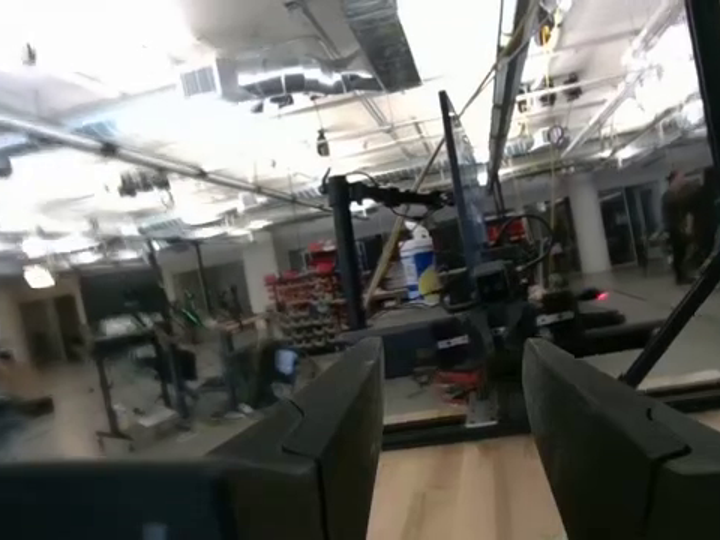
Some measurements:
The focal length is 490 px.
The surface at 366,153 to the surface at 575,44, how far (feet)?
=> About 6.8 ft
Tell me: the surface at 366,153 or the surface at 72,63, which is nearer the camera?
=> The surface at 72,63
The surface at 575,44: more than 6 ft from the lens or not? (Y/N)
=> Y
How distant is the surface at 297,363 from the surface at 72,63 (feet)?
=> About 8.2 ft
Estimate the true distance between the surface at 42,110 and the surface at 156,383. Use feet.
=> About 7.3 ft
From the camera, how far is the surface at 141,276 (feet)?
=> About 14.1 ft
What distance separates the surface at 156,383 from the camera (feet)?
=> About 13.5 ft
